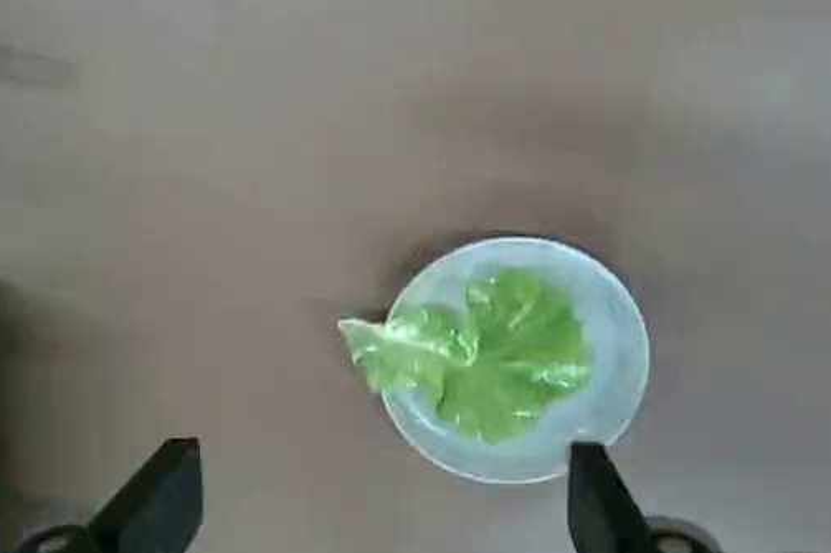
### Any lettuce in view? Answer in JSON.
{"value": true}

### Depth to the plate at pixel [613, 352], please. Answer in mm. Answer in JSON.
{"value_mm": 442}

